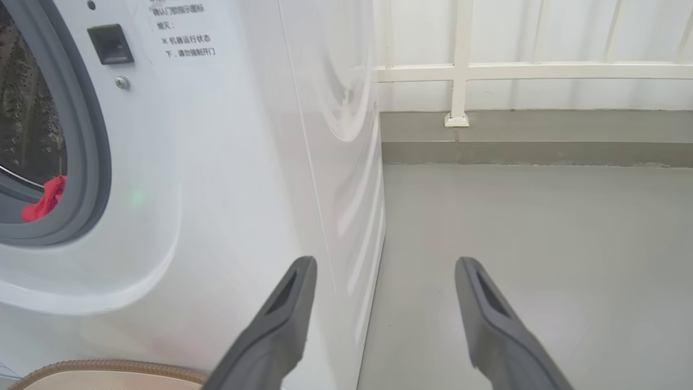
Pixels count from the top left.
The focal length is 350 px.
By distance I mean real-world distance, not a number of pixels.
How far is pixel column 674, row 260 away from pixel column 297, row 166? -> 718 mm
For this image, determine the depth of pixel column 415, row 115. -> 1061 mm
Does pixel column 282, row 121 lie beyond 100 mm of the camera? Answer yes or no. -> yes
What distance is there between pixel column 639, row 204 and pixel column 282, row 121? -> 840 mm
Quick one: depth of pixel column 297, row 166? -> 236 mm
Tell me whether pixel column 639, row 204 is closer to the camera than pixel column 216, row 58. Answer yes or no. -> no
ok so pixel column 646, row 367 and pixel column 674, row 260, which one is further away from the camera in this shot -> pixel column 674, row 260
